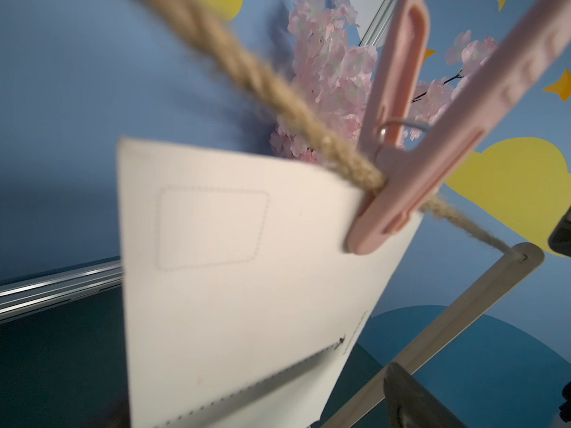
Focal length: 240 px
- To aim at the pink clothespin seen at (546,23), where should the TCP go, across and up or down?
- Right by 5.3 centimeters and up by 10.0 centimeters.
